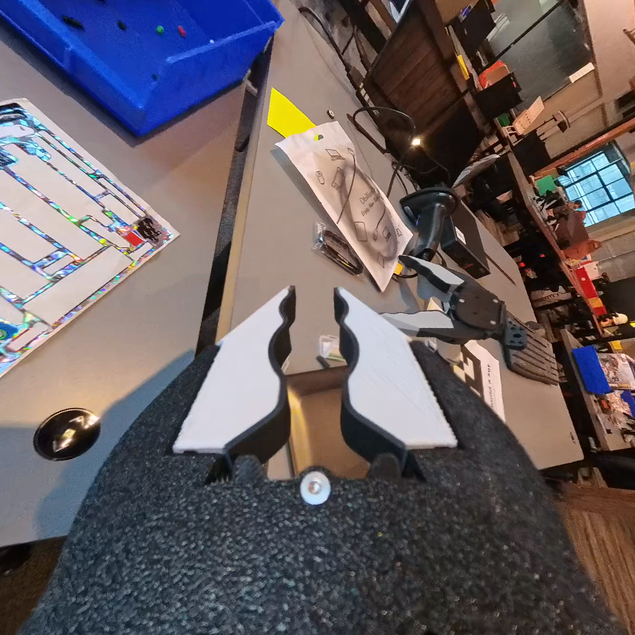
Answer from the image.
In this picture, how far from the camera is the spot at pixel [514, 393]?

around 60.6 centimetres

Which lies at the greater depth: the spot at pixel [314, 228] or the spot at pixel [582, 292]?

the spot at pixel [582, 292]

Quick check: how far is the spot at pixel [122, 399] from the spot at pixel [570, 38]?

around 758.1 centimetres

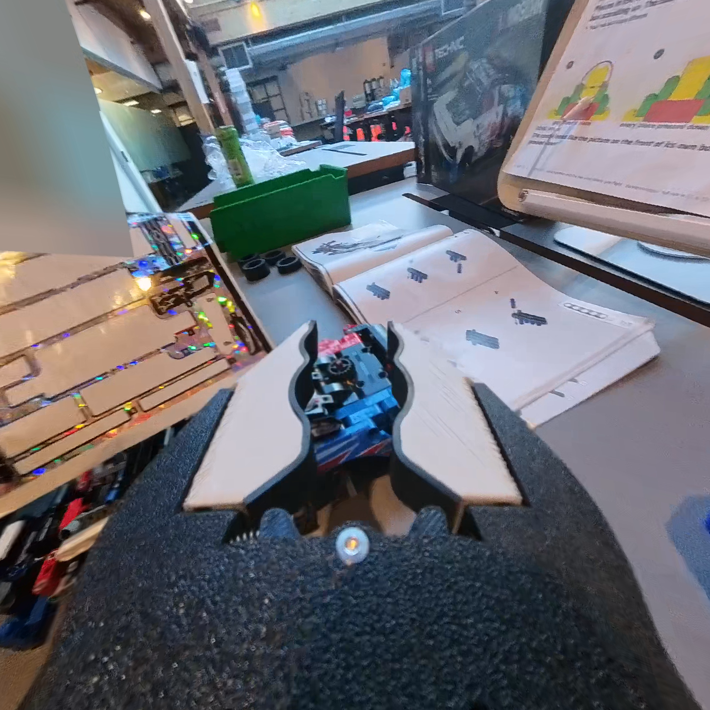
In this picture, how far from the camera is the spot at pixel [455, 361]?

around 26.4 centimetres

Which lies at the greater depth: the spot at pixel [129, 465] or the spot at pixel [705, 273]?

the spot at pixel [705, 273]

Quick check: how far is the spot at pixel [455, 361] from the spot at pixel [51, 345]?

around 26.4 centimetres

